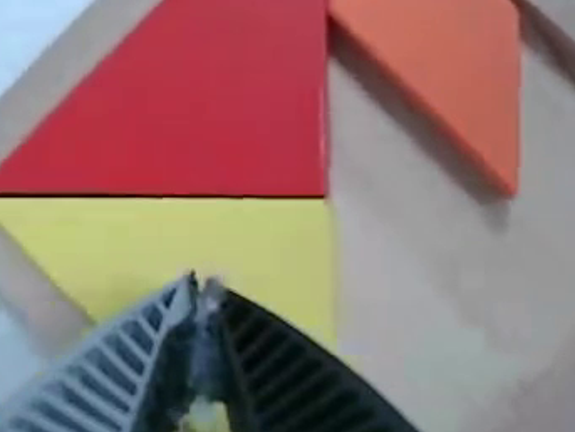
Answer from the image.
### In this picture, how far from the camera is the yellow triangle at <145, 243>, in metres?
0.134 m.

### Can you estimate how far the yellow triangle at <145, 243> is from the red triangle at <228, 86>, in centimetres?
3.2 cm.

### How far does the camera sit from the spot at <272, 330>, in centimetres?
11.5 cm.

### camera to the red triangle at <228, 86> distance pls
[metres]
0.133 m.

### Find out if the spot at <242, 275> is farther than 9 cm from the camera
Yes.

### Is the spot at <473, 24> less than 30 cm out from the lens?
Yes.

